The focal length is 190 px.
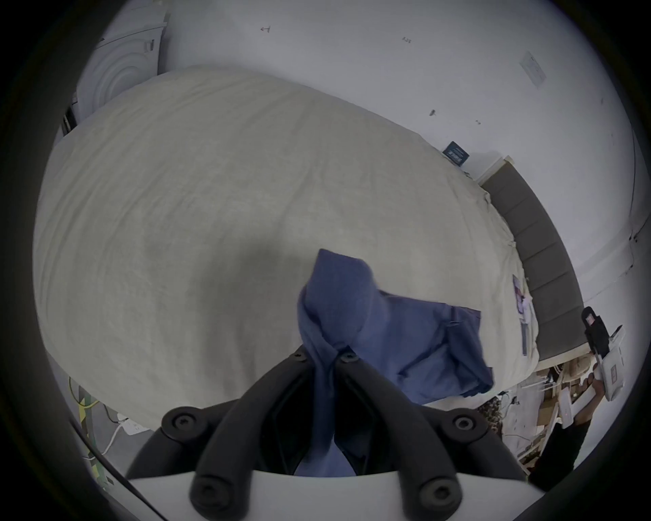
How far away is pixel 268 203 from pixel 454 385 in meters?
0.407

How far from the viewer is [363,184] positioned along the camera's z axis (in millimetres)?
374

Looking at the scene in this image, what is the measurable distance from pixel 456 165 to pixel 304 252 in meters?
1.305

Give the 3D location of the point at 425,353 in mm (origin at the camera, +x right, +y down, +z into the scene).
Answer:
(146, 136, 237)

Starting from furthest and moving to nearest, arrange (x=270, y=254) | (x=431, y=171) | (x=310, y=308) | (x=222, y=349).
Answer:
(x=431, y=171)
(x=270, y=254)
(x=222, y=349)
(x=310, y=308)

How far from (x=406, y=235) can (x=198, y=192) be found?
372 mm

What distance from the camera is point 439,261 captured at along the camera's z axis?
14.54 inches

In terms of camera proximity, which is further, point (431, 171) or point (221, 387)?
point (431, 171)

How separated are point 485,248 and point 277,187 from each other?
67.8 cm

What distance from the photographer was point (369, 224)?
32.7 centimetres

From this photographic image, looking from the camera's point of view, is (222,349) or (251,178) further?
(251,178)

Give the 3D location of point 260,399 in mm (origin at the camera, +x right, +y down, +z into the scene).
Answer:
(-24, 51, 57)

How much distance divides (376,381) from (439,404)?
0.282 metres

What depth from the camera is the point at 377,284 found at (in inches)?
10.99

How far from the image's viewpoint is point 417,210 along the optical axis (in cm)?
41.5

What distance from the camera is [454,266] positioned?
0.388m

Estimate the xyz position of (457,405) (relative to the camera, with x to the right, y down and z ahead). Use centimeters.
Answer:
(23.7, 26.0, 22.6)

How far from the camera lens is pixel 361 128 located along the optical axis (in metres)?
0.549

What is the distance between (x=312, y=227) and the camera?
0.278 m

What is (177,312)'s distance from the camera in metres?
0.163

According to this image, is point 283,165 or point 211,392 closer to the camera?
point 211,392

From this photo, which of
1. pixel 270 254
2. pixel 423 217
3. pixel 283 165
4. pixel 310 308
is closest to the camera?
pixel 310 308

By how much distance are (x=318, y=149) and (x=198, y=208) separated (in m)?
0.280
